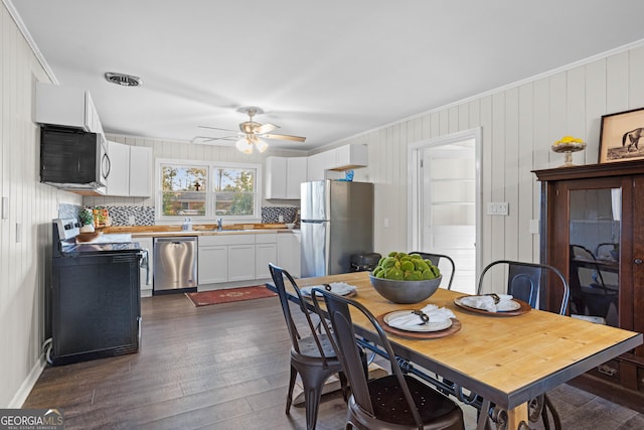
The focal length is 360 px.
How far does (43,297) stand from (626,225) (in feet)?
13.8

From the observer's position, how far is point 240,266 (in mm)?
5566

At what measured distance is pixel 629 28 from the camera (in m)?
2.25

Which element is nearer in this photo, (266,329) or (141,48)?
(141,48)

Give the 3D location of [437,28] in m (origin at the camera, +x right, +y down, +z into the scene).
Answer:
(0.74, -1.20, 2.28)

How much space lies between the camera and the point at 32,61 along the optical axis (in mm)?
2566

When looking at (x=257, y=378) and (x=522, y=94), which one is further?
(x=522, y=94)

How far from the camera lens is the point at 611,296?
232 centimetres

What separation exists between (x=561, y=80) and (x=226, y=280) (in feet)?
15.6

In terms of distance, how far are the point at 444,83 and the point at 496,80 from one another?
17.1 inches

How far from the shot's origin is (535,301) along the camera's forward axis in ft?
6.77

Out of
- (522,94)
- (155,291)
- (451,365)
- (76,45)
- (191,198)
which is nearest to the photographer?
(451,365)

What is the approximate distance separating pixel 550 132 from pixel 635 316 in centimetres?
148

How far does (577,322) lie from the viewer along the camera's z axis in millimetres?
1521

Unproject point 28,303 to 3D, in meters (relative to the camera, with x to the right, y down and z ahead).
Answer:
(-2.04, 0.62, 2.47)

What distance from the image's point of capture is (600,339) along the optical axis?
131 centimetres

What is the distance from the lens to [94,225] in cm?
482

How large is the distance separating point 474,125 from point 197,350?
335 cm

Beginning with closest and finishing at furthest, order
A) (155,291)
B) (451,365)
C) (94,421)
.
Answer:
(451,365) → (94,421) → (155,291)

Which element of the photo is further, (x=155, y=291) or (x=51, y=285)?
(x=155, y=291)

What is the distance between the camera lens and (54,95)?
2635 mm

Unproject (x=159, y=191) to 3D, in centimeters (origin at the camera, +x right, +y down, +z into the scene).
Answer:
(-261, -37, 571)

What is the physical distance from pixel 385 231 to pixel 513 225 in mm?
1813
